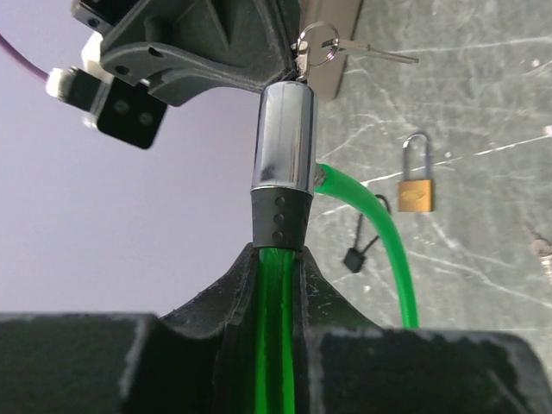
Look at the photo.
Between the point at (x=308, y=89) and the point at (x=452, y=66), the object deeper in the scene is the point at (x=452, y=66).
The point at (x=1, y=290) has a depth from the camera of 0.614 m.
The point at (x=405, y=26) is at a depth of 0.552 m.
